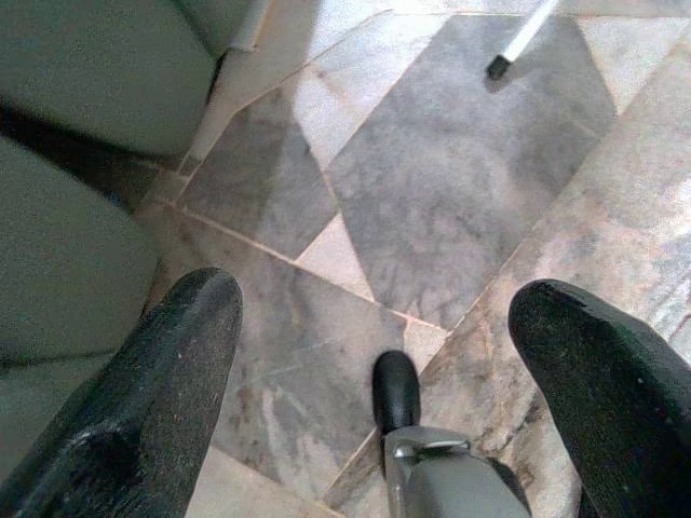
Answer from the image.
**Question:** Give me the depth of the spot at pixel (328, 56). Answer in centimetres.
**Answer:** About 73.1 centimetres

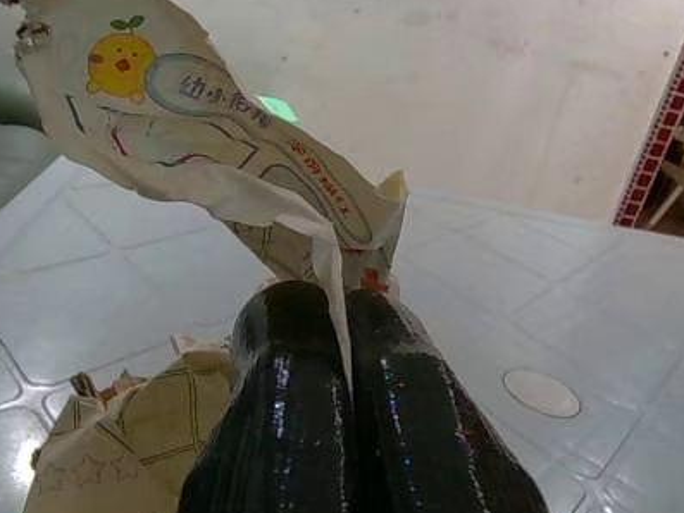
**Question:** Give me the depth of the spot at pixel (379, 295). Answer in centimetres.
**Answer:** About 9.5 centimetres

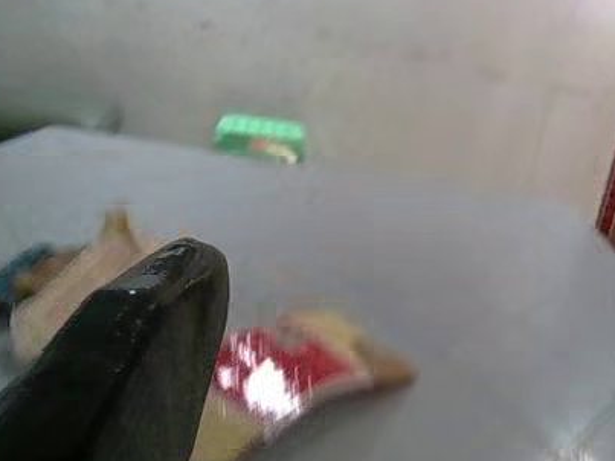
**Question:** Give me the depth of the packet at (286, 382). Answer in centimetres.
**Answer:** About 36.4 centimetres

